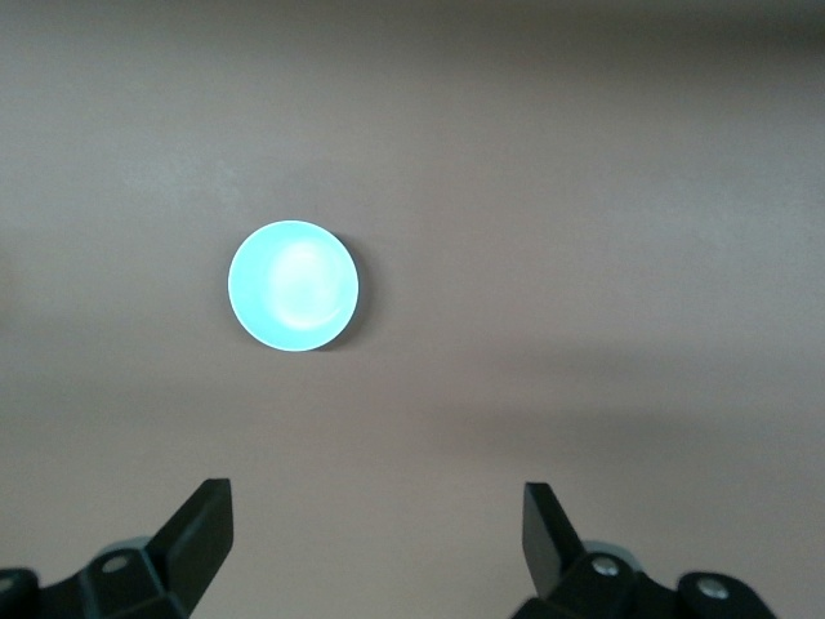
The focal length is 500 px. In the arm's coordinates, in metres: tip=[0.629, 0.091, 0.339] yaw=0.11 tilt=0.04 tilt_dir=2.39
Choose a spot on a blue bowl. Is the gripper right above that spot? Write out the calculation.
Blue bowl: at (293, 276)
Where the gripper would land: (410, 341)
Gap right in the image ≈ -0.114 m
Gap up in the image ≈ 0.066 m
Image right, in the arm's axes = (cos(yaw), sin(yaw)) = (cos(0.11), sin(0.11)) = (0.994, 0.110)
Image up, in the arm's axes = (-sin(yaw), cos(yaw)) = (-0.110, 0.994)
Move = gap right × image right + gap up × image up = -0.114 × (0.994, 0.110) + 0.066 × (-0.110, 0.994) = (-0.121, 0.053) m
Target = tip + move = (0.629, 0.091) + (-0.121, 0.053) = (0.508, 0.144) m
Distance to move = √((-0.121)² + 0.053²) = 0.132 m
Lined up (within 0.02 m)? 0.132 ≥ 0.02, so no
